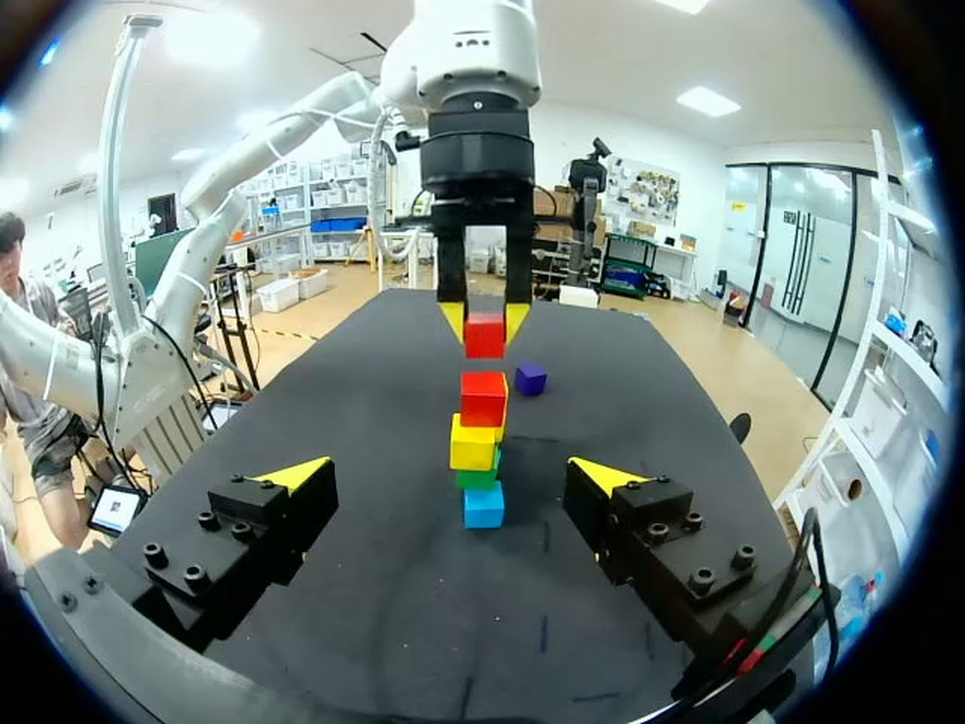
Prompt: If a background remover erased everything farther away than the nearer of the purple cube at [531, 376] and the yellow cube at [471, 444], would the purple cube at [531, 376] survive?
A) no B) yes
Response: A)

Prompt: If both were identical tools, which would look smaller to this wrist camera, the purple cube at [531, 376] or the yellow cube at [471, 444]?
A) the purple cube B) the yellow cube
Response: A)

